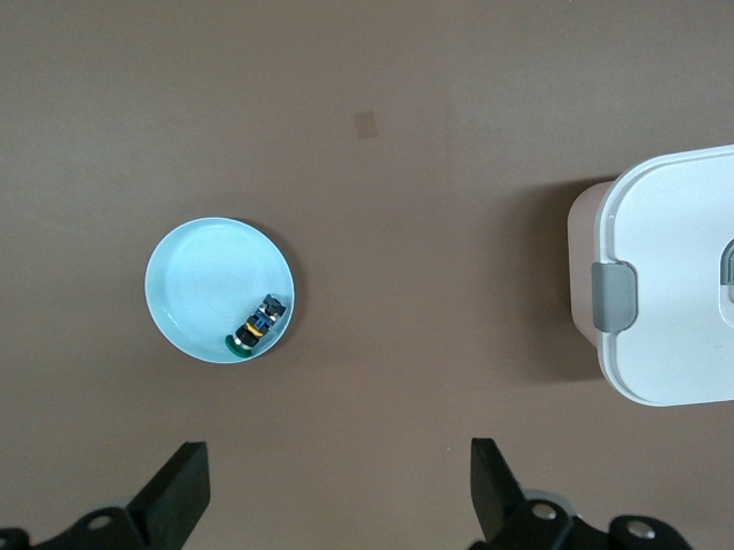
### How wide should I open the fingers to get around the blue plate near (x=212, y=269)? I need it in millimeters. Leave out the unit.
185

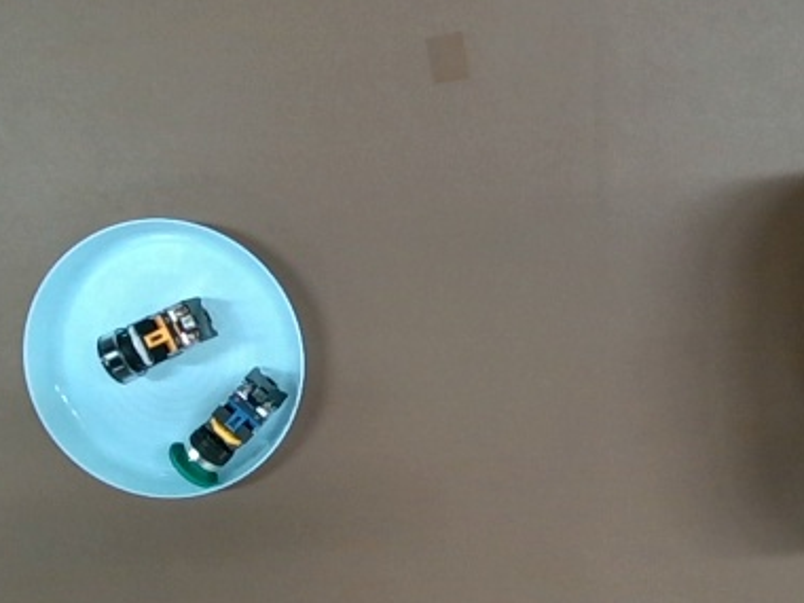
### How wide should I open the fingers to get around the plate near (x=136, y=267)? I need it in millimeters. Leave out the unit.
185

